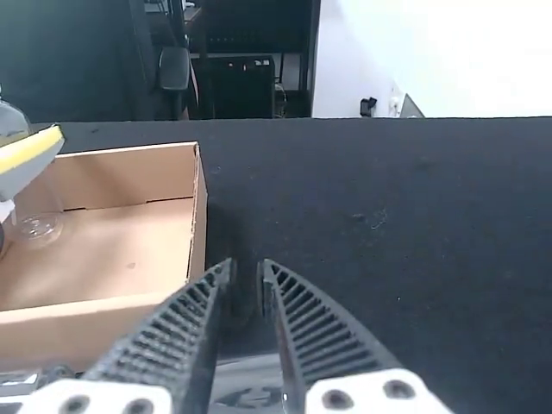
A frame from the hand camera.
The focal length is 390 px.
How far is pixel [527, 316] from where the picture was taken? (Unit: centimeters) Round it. Around 24 centimeters
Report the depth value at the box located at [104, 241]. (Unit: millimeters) Around 317 millimeters
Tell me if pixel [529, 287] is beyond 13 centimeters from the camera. Yep
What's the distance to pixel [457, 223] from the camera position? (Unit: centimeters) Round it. Around 31 centimeters
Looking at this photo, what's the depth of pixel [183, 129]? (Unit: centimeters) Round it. Around 44 centimeters
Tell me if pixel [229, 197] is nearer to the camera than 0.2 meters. Nope
